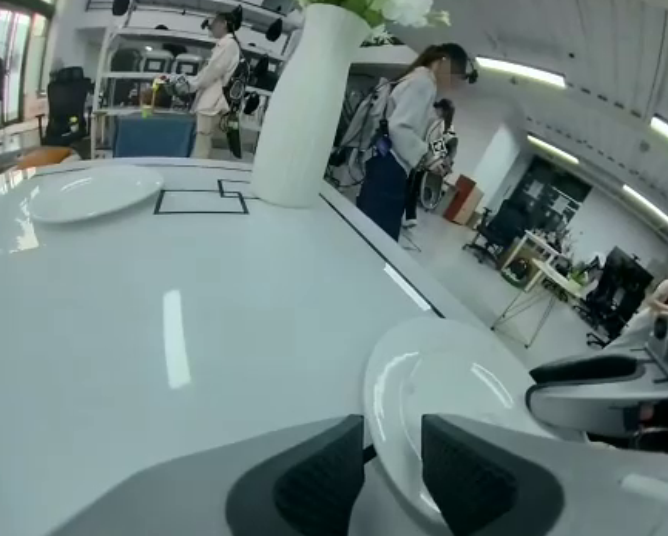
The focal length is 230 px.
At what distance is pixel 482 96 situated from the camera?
3.627 metres

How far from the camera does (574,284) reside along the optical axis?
3.640 feet

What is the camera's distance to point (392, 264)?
0.258 m

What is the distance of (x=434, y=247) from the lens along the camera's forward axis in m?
2.817

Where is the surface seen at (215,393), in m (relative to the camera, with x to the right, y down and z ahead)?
(-0.059, 0.057, 0.101)

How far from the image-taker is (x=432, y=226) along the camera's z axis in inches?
144.20

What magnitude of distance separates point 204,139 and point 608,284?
6.320m

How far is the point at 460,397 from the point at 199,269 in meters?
0.203

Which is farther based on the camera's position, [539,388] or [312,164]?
[312,164]

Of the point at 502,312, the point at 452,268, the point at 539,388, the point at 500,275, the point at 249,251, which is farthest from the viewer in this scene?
the point at 500,275

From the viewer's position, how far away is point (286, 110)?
0.833 feet

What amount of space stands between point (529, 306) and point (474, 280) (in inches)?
37.99

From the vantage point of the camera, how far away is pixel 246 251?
20.6 cm

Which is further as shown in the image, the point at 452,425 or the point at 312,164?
the point at 312,164

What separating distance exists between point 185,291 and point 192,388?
7.1 cm

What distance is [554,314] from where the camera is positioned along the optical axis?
243.2cm

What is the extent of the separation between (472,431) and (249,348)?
0.118 m

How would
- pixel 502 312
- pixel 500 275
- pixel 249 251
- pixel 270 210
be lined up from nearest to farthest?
pixel 249 251 < pixel 270 210 < pixel 502 312 < pixel 500 275

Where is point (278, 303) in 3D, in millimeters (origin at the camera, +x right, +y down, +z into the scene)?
(-39, 24, 163)

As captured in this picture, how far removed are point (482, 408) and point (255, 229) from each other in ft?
0.822

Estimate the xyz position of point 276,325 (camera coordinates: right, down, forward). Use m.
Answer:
(-0.037, 0.035, 0.147)

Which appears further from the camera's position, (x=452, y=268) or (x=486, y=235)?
(x=486, y=235)

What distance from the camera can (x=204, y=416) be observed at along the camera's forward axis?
3.54 inches
